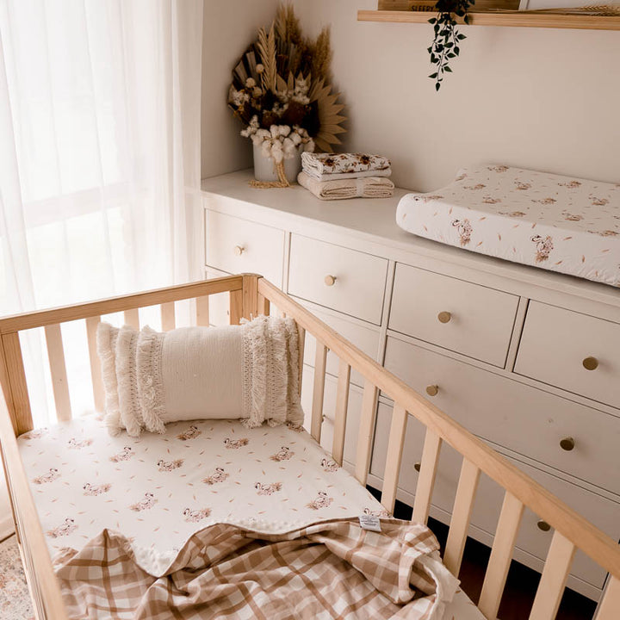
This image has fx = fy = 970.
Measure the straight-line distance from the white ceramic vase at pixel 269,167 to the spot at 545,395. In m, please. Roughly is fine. Approximately 1.10 m.
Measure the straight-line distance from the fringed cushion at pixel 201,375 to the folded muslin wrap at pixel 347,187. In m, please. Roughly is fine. Approximately 0.79 m.
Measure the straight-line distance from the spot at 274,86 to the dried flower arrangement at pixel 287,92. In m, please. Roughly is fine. Approximately 0.04 m.
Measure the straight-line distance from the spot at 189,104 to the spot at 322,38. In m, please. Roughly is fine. Approximately 0.51 m.
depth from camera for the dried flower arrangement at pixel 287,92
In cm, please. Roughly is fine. Approximately 293 cm.
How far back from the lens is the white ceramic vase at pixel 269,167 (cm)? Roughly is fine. Approximately 297 cm.
